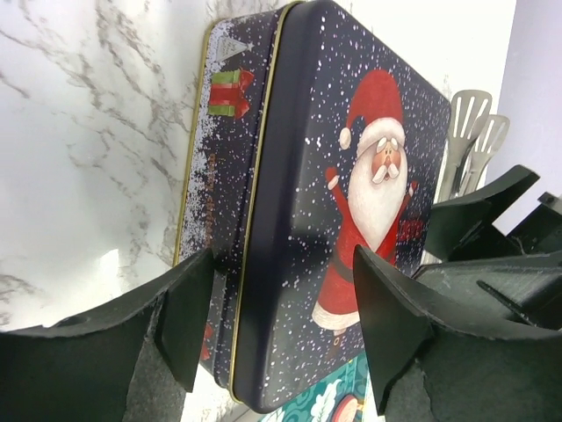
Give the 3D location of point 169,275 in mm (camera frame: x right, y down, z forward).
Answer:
(-37, 20, 108)

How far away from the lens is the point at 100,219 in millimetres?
143

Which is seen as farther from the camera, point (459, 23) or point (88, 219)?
point (459, 23)

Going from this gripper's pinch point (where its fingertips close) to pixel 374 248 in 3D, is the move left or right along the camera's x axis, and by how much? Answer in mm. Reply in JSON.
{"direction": "right", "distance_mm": 50}

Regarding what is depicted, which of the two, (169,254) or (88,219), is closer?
(88,219)

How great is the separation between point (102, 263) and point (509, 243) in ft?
0.90

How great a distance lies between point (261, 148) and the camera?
0.428ft

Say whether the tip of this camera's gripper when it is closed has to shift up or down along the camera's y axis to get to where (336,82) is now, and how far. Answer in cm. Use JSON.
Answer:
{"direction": "up", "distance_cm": 6.8}

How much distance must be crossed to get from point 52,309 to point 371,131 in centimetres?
15.5

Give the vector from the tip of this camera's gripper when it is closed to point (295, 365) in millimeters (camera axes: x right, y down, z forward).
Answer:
(6, 49, 2)

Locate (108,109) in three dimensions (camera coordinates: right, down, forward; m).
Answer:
(-0.070, -0.041, 0.135)

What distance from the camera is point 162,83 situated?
0.15 m

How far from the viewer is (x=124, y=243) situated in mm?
153

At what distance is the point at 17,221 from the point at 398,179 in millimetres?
176

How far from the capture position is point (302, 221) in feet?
0.43

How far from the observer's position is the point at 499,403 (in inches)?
2.10

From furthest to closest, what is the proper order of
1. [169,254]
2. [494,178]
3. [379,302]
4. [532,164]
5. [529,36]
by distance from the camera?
[494,178] → [532,164] → [529,36] → [169,254] → [379,302]

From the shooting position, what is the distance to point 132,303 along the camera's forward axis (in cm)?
8.6

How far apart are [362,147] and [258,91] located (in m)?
0.05

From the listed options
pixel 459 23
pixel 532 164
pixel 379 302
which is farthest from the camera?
pixel 532 164

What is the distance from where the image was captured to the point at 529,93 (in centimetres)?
55.9

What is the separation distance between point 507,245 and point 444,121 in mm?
111

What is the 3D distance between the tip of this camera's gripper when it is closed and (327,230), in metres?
0.02

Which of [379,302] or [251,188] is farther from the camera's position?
[251,188]

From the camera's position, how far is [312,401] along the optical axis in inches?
12.31

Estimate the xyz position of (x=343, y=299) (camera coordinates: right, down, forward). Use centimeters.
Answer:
(2.9, 4.3, 17.2)

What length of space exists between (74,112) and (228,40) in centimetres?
6.8
